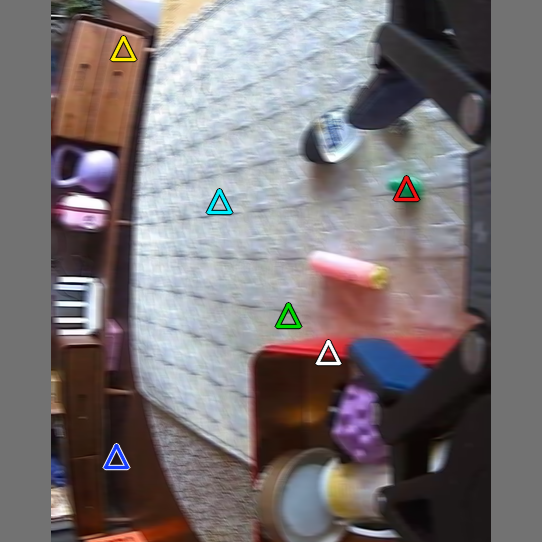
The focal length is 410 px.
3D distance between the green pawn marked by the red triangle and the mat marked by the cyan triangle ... 22.2 cm.
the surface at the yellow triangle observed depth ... 141.1 cm.
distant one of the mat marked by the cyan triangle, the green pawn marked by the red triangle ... The mat.
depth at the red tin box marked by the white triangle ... 22.3 cm.
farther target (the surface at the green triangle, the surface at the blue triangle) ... The surface at the blue triangle.
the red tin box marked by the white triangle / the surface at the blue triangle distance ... 214.3 cm.
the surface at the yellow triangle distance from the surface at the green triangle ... 155.8 cm.
